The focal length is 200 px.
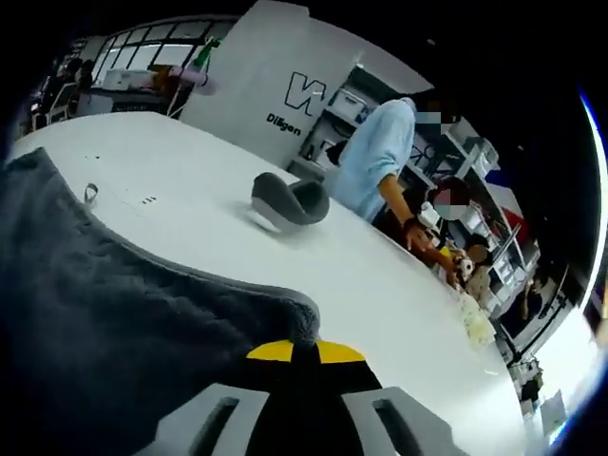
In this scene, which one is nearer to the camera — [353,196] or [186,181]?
[186,181]

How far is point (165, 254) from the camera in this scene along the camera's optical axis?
0.581 ft

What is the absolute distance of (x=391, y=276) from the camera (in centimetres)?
47.6

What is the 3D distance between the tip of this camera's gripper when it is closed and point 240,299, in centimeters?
5.9

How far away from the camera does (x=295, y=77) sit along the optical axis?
5.657ft

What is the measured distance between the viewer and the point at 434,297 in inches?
22.05

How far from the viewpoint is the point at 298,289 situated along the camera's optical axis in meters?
0.257

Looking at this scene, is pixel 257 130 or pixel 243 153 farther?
pixel 257 130

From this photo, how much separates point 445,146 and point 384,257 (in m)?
2.149

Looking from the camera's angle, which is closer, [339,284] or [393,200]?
[339,284]

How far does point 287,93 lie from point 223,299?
2.484 meters

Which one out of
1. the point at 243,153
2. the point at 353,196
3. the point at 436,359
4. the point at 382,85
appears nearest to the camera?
the point at 436,359

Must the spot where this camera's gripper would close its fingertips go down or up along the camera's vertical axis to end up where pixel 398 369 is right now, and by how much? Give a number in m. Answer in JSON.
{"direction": "down", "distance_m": 0.121}

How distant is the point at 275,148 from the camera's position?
215.5 cm

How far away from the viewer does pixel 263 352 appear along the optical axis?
8.5 cm

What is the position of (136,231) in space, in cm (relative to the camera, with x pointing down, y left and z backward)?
(-1.5, 19.5, -16.9)

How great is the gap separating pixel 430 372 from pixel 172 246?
432 mm

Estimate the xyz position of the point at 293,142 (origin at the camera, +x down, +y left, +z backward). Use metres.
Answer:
(-1.192, 0.146, -2.130)

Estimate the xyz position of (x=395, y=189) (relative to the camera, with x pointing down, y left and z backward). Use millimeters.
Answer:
(-207, -339, -678)

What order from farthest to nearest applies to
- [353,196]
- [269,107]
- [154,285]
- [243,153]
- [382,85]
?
[269,107] > [382,85] > [353,196] > [243,153] > [154,285]

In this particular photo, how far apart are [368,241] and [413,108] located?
0.677 m

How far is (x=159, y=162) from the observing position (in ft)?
0.994

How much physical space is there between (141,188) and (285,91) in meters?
2.330

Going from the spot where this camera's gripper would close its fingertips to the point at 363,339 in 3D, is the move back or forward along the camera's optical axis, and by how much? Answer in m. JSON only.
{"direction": "forward", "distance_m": 0.113}

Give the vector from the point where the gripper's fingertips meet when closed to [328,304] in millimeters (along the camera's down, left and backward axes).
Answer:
(27, -20, -136)

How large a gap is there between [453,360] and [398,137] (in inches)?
30.03

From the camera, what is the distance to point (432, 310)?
46.5 cm
